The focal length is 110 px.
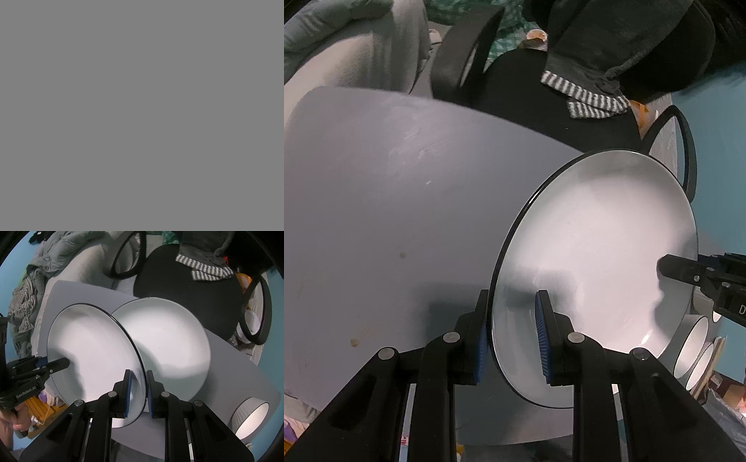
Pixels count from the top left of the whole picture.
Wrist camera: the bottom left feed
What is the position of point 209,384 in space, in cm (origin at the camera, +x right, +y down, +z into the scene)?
(12.9, 6.9, 15.4)

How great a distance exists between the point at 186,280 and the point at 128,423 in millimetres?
453

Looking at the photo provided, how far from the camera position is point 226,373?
14.3cm

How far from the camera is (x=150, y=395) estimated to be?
0.084 metres

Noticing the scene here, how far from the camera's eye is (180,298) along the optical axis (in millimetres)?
350

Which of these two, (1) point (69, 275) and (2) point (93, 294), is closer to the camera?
(2) point (93, 294)

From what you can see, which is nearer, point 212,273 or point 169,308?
point 169,308

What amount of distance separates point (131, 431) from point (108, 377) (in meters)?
0.183

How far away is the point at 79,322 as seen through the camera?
12.3cm

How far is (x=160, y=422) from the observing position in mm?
185

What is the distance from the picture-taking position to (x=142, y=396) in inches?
4.38

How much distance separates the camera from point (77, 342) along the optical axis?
139 mm

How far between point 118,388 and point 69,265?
852mm

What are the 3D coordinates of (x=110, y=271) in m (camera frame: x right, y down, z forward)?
(-0.079, -0.221, 0.263)

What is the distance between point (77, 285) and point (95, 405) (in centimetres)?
26.3

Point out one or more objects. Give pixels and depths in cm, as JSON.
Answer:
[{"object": "held plate", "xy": [89, 355], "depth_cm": 14.2}, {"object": "stacked plates", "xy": [165, 338], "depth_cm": 15.2}]

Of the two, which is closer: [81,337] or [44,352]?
[81,337]

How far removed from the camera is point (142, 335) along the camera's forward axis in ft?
0.530
